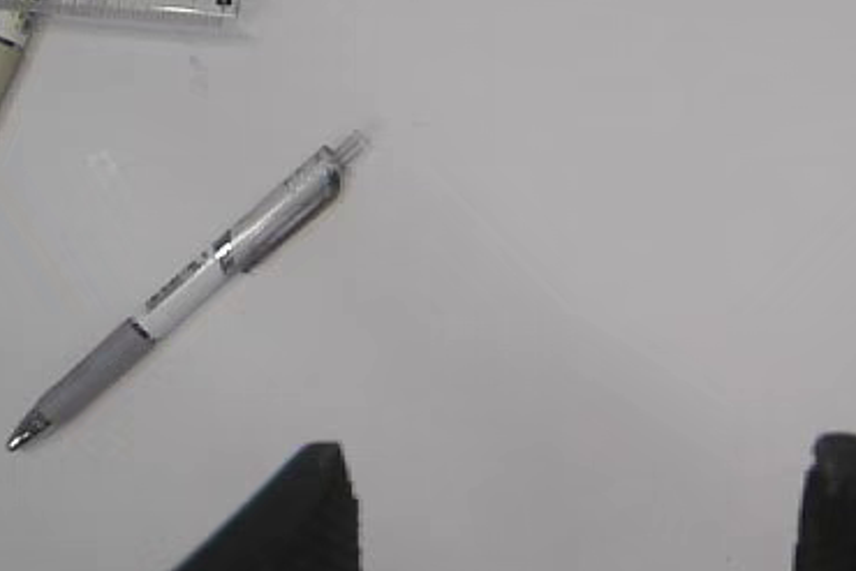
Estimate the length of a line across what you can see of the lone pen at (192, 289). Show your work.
Physical size ≈ 15.0 cm
Opposite edges: (10, 449), (364, 140)
Size in pixels = √((364 - 10)² + (449 - 140)²) = 470 px
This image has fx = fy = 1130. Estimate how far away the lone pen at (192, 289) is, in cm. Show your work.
Distance from the camera = focal length × physical size / size in pixels = 1130 × 15.0 / 470 = 36.1 cm
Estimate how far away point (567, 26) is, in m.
0.40
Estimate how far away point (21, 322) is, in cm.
37.9
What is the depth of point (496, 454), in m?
0.38
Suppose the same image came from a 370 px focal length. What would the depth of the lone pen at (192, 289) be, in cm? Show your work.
Distance from the camera = focal length × physical size / size in pixels = 370 × 15.0 / 470 = 11.8 cm
